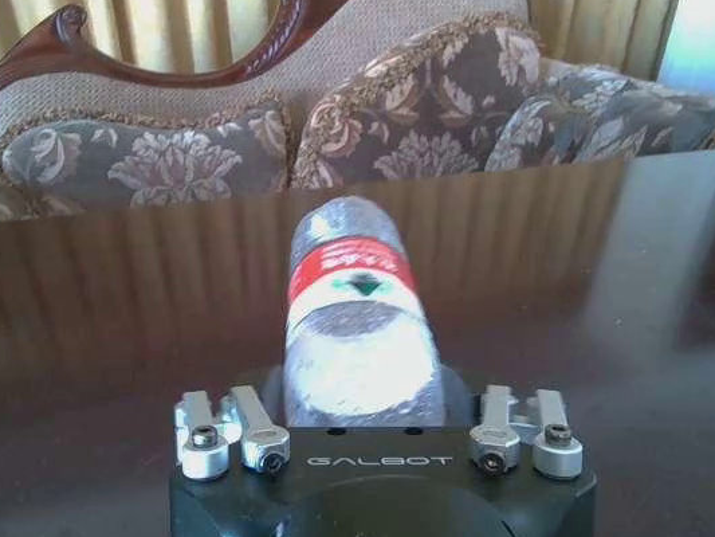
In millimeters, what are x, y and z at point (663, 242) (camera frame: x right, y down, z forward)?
(223, -19, 392)

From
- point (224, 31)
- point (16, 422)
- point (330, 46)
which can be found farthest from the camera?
point (224, 31)

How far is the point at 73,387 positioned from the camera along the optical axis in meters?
0.253

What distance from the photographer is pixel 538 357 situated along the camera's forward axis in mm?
284

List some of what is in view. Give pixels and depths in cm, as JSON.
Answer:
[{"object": "sofa", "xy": [307, 105], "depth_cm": 149.6}]

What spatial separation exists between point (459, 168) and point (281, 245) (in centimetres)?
115.2

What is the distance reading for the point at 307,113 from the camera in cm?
149.1

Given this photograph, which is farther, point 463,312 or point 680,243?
point 680,243

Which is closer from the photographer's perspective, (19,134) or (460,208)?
(460,208)

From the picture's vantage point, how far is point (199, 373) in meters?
0.268

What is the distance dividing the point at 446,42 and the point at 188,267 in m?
1.240

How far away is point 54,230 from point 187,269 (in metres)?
0.127

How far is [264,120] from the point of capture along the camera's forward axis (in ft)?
4.495

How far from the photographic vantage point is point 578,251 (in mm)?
377

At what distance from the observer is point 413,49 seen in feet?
4.565

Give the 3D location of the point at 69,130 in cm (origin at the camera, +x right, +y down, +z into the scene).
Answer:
(-67.1, -32.0, 119.3)

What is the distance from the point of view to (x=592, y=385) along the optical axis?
26.2 centimetres

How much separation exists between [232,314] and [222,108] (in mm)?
1266
